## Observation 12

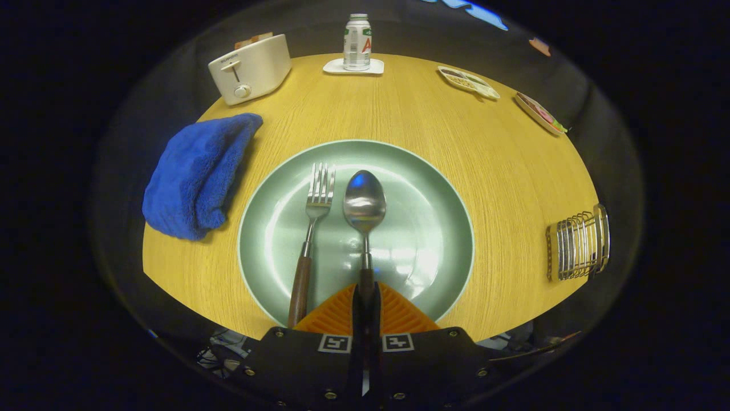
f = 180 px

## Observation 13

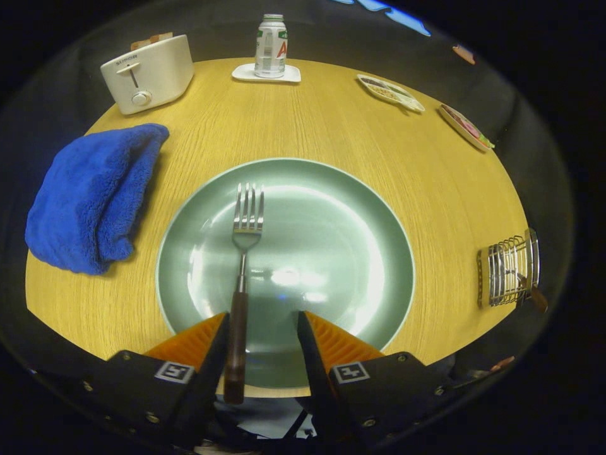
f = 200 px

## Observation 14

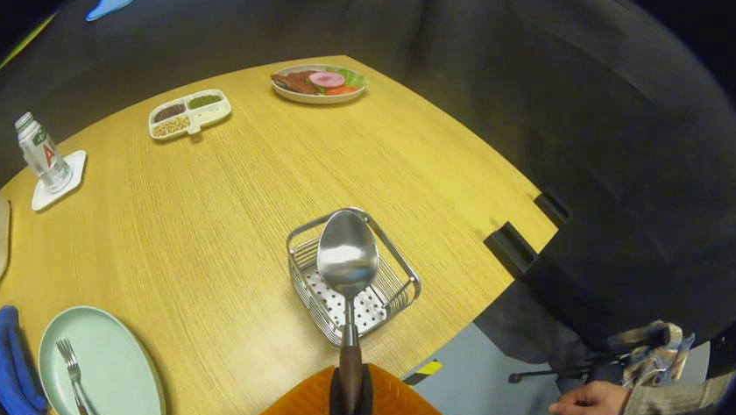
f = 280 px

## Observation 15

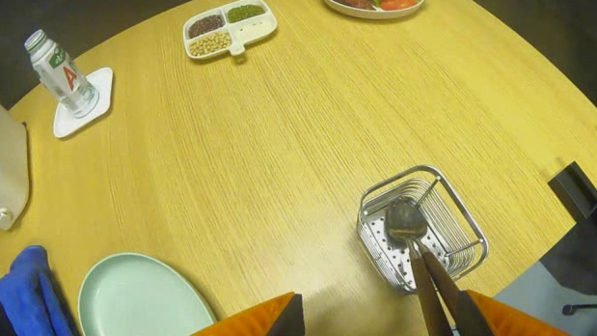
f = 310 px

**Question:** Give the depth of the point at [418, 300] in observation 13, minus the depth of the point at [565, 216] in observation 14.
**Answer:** -25.6 centimeters

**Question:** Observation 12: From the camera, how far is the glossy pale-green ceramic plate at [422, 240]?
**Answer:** Approx. 15.7 centimeters

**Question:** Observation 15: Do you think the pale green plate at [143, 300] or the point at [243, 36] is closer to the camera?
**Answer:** The pale green plate at [143, 300]

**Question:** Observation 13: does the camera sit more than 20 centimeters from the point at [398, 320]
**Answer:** No

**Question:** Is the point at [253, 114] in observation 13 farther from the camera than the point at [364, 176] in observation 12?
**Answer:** Yes

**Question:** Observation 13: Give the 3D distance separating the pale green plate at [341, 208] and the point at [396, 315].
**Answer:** Approx. 11.6 centimeters

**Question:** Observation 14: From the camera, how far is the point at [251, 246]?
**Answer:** Approx. 30.1 centimeters

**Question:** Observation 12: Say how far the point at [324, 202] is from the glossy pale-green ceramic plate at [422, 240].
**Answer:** Approx. 9.4 centimeters

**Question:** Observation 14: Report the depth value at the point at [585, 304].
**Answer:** Approx. 86.2 centimeters

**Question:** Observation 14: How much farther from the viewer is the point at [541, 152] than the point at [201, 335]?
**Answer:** Approx. 42.9 centimeters

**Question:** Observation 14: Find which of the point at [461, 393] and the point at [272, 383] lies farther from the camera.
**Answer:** The point at [461, 393]

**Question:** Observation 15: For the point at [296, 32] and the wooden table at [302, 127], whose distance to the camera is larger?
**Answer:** The point at [296, 32]

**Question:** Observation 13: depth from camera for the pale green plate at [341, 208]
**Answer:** Approx. 17.6 centimeters

